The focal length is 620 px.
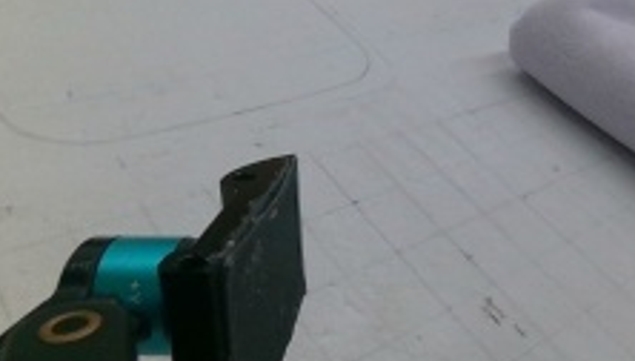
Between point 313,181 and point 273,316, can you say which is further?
point 313,181

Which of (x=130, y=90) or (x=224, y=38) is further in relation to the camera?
(x=224, y=38)

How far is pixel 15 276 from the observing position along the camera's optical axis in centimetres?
16.8

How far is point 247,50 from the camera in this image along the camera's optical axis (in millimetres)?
263

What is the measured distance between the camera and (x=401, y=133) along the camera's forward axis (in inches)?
9.37

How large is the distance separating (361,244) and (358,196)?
0.070ft

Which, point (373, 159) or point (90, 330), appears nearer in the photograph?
point (90, 330)

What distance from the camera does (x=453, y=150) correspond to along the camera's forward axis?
235 millimetres

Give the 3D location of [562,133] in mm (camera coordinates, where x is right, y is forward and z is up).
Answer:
(106, 257, 21)

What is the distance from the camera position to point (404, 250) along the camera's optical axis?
0.19 metres

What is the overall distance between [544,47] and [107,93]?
17.9 cm

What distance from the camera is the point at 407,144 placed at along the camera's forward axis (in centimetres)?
23.4

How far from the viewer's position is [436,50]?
0.29 meters

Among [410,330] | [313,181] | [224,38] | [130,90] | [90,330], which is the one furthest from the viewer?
[224,38]

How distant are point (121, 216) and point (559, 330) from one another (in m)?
0.13

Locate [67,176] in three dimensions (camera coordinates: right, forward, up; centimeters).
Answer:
(-7.2, 19.6, 0.1)

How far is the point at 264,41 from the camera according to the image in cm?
27.1

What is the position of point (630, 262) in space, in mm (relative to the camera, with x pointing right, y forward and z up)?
(109, 203, -29)

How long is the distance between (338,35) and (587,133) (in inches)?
4.75

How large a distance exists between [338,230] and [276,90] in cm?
7.5

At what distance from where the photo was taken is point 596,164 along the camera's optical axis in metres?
0.24

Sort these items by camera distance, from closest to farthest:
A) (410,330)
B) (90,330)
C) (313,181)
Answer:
1. (90,330)
2. (410,330)
3. (313,181)
